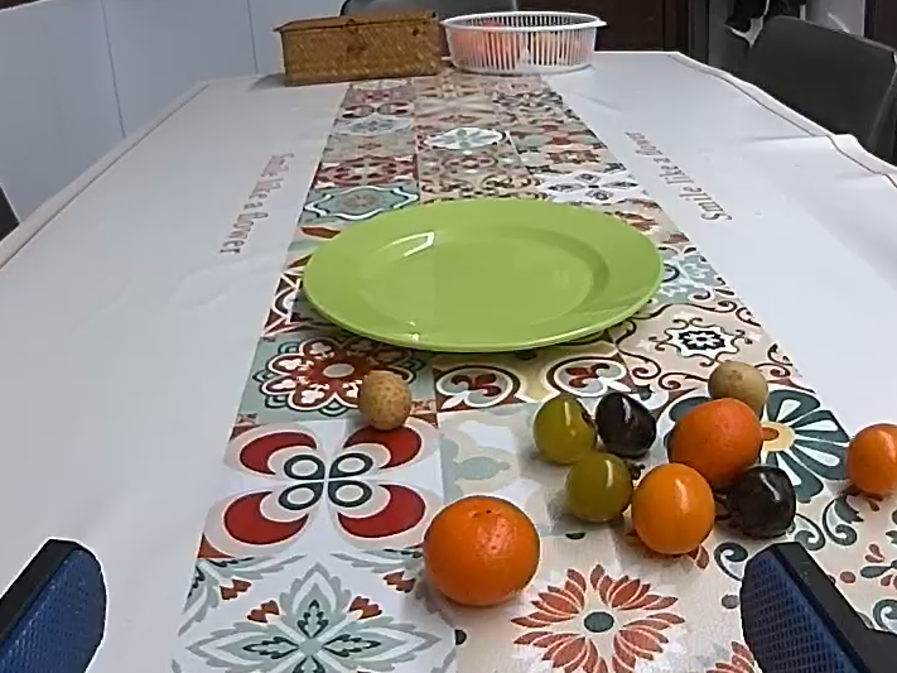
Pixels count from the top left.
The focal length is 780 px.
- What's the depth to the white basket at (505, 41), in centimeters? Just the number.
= 114.2
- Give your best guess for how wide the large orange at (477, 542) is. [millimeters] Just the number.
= 38
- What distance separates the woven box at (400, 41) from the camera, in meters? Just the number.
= 1.162
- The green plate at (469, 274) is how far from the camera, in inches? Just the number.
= 19.4
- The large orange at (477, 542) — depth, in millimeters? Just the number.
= 247
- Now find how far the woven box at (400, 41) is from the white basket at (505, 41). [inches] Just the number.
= 6.5
